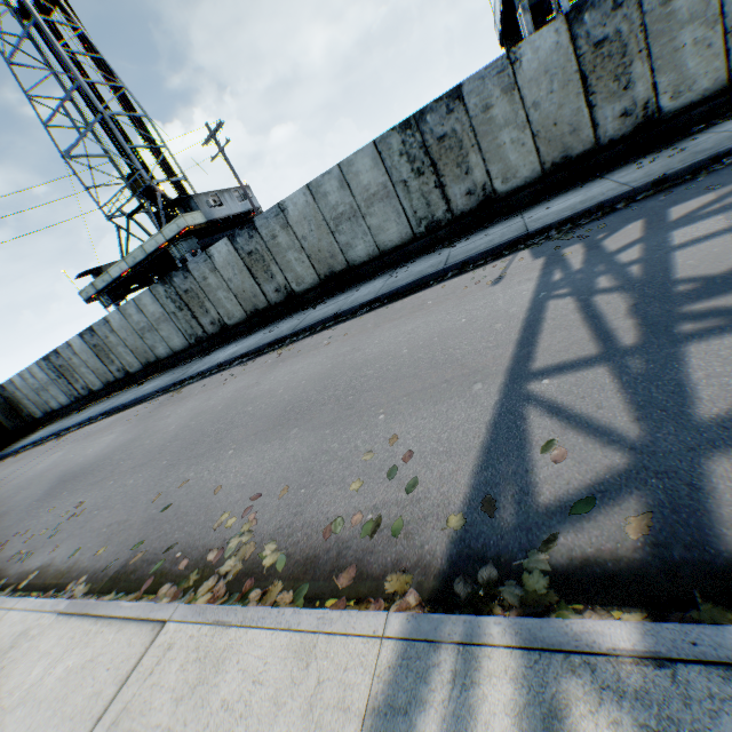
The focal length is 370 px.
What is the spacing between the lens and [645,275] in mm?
4199

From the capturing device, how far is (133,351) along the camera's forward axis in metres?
17.6

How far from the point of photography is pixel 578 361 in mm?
3414

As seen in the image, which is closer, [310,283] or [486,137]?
[486,137]

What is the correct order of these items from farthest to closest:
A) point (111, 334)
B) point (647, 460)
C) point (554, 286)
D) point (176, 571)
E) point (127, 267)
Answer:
point (127, 267) > point (111, 334) > point (554, 286) > point (176, 571) > point (647, 460)

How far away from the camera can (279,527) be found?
11.2ft

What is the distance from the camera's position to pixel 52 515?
23.3 feet

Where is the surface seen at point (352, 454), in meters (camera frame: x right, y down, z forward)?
(-0.14, 0.94, 3.88)

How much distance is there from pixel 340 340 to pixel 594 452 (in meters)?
6.10

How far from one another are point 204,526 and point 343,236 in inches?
388

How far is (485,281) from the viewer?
6758 mm

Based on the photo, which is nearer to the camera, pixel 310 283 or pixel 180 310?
pixel 310 283

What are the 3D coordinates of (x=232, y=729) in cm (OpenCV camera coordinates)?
(-67, 184, 185)

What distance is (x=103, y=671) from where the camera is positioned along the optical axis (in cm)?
261

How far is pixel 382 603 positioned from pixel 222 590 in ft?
5.13

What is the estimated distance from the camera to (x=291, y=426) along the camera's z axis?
5.31m

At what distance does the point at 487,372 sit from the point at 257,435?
354cm

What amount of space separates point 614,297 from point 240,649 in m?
4.71

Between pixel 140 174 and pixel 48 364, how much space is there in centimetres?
1493

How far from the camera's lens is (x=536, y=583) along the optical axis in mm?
1950

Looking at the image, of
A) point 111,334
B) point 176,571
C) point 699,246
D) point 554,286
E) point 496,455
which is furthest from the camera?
point 111,334

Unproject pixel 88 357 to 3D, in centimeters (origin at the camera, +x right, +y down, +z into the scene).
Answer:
(-1426, -44, 1881)

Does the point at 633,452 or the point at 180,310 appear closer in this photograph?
the point at 633,452
